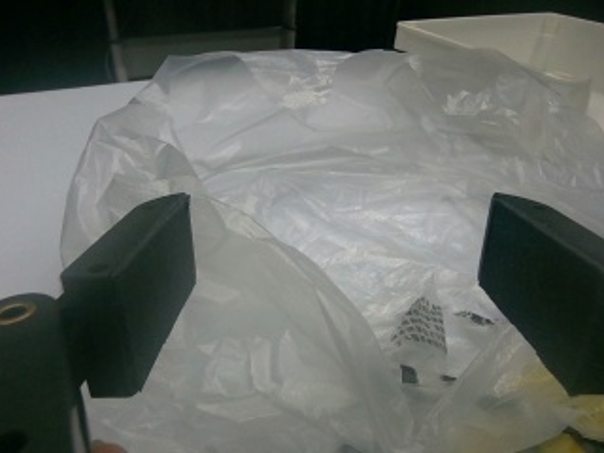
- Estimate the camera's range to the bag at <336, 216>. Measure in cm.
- about 27.4 cm
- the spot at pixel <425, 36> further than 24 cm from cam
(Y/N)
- Y
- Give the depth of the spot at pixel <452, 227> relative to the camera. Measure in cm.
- about 27.3 cm
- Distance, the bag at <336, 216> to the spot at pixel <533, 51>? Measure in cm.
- about 49.2 cm
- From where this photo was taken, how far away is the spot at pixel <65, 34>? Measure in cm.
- about 147.5 cm
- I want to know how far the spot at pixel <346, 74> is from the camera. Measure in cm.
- about 28.0 cm
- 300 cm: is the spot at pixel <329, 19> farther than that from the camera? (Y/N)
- N
